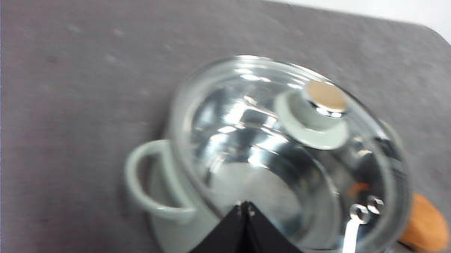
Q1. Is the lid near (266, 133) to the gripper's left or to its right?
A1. right

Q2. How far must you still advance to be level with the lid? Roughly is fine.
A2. 27 cm

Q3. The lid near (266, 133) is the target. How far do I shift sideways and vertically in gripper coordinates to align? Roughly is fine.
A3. right by 3 cm, down by 6 cm

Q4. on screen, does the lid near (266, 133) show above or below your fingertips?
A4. above

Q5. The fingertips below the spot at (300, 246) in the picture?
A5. no

